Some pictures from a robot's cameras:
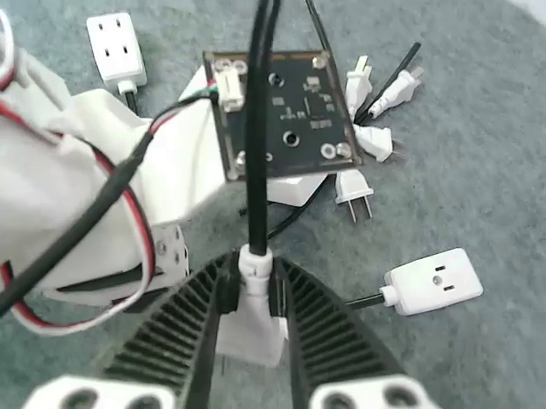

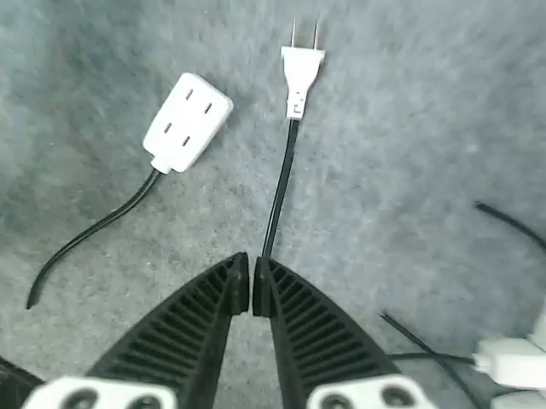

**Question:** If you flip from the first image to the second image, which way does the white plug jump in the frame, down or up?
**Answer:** up

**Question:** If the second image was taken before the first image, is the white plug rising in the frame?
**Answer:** no

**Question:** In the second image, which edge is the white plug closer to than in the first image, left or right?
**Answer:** left

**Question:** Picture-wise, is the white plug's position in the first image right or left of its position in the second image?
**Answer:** right

